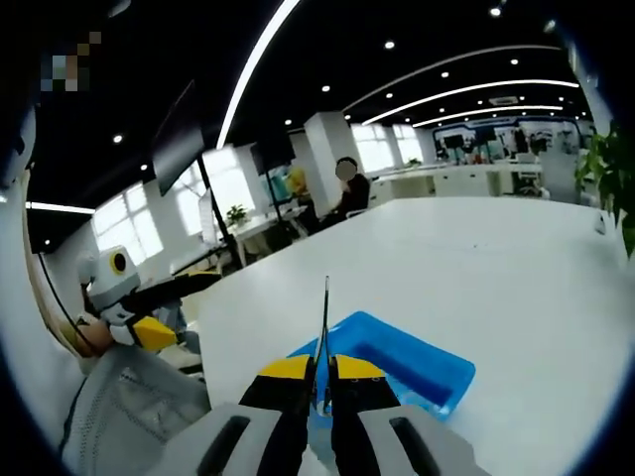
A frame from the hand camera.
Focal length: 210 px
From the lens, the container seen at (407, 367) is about 194 millimeters away.
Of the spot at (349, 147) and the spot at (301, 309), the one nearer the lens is the spot at (301, 309).
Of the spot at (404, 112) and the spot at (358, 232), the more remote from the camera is the spot at (404, 112).
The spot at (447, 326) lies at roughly 237 millimeters from the camera.
